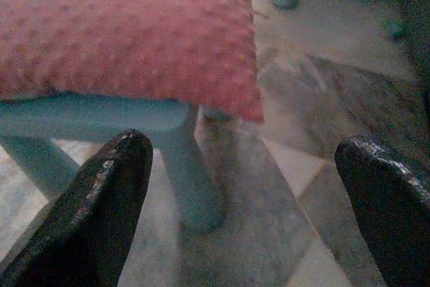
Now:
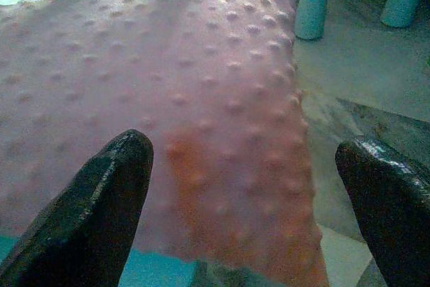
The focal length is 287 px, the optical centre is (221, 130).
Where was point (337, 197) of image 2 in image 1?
[300, 127]
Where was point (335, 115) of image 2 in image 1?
[303, 67]
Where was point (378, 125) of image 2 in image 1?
[337, 75]
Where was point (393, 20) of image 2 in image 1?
out of view
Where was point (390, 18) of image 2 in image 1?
out of view
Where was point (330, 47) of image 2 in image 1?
[303, 13]
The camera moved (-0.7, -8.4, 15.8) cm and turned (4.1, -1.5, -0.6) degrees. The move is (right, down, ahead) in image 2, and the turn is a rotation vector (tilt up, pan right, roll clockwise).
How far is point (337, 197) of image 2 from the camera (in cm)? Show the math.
Match in image 1: (300, 127)
Lens distortion: small
Corrected for the turn = (300, 127) rotated by (-4.1, 1.5, 0.6) degrees = (308, 148)
Parallax in y = 148 - 197 = -49 px
Pixels from centre = 148 - 130 = 18 px
Depth = (focal length × move down - pixels from centre × move ahead) / parallax = (287 × (-8.4) - 18 × 15.8) / (-49) = (-2410.8 - 284.4) / (-49) = -2695.2 / (-49) = 55.0 cm
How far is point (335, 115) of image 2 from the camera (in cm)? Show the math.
Match in image 1: (303, 67)
Lens distortion: small
Corrected for the turn = (303, 67) rotated by (-4.1, 1.5, 0.6) degrees = (311, 89)
Parallax in y = 89 - 115 = -26 px
Pixels from centre = 89 - 130 = -41 px
Depth = (focal length × move down - pixels from centre × move ahead) / parallax = (287 × (-8.4) - (-41) × 15.8) / (-26) = (-2410.8 - (-647.8)) / (-26) = -1763 / (-26) = 67.8 cm
